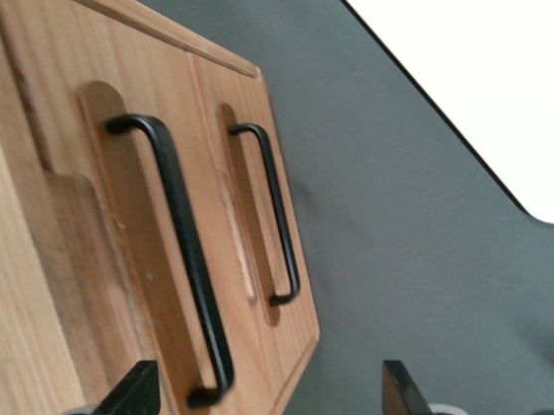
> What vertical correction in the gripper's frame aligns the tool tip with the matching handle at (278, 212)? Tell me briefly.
You'd move 5.1cm up.
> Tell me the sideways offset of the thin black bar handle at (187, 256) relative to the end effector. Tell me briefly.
From here, 4.5cm left.
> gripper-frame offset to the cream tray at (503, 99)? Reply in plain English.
22.0cm right, 16.1cm up and 24.2cm forward to reach the cream tray at (503, 99).
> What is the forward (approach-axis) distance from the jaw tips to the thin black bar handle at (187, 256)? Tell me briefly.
Still 5.3cm.
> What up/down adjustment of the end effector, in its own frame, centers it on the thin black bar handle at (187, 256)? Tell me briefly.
Shift 3.6cm up.
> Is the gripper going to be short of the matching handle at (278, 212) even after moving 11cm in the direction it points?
Yep
